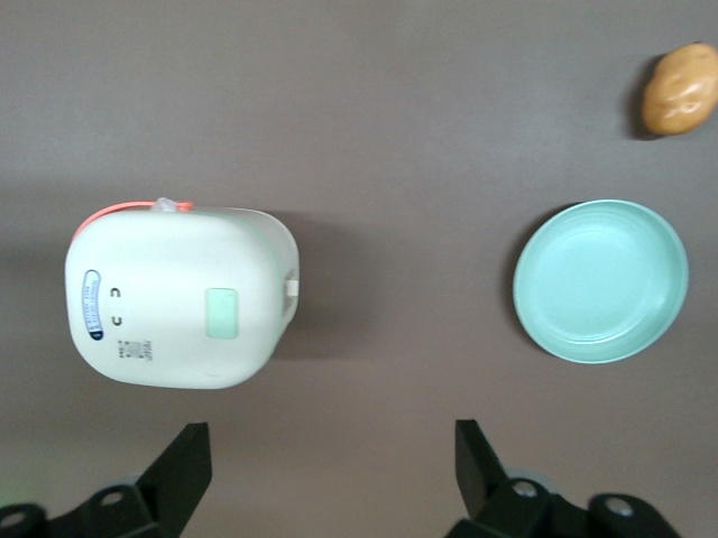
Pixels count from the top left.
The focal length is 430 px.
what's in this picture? A top-down view of a white rounded appliance, a turquoise plate and a potato-like item on a grey surface, with black gripper fingers at the bottom edge.
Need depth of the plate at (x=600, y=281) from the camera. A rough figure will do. 52 cm.
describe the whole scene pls A plain grey-brown surface is seen from above, with a white rounded appliance on the left and an empty turquoise plate on the right. A shiny tan, potato-like object sits in the upper right corner. Two black gripper fingers poke in from the bottom edge.
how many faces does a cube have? A cube has six faces.
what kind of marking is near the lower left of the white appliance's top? a small QR-code-like square pattern
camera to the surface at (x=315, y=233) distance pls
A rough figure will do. 54 cm.
